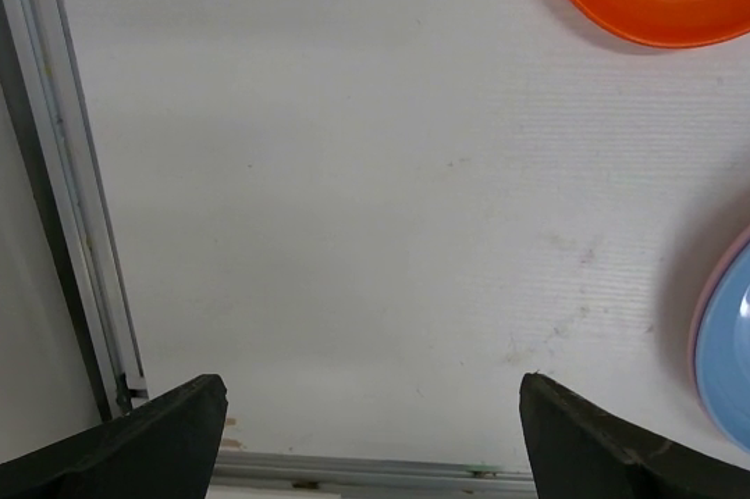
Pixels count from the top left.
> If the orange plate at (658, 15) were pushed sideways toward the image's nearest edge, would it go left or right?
right
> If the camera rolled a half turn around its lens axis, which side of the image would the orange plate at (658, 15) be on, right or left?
left
